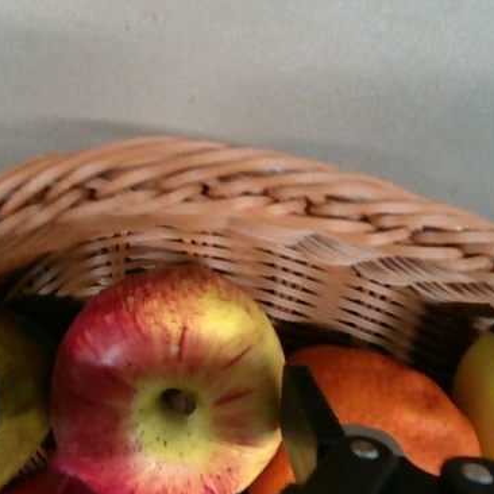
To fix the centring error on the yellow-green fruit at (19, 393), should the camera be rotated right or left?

Left

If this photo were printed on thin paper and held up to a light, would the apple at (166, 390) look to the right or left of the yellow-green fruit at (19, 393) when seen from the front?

Right

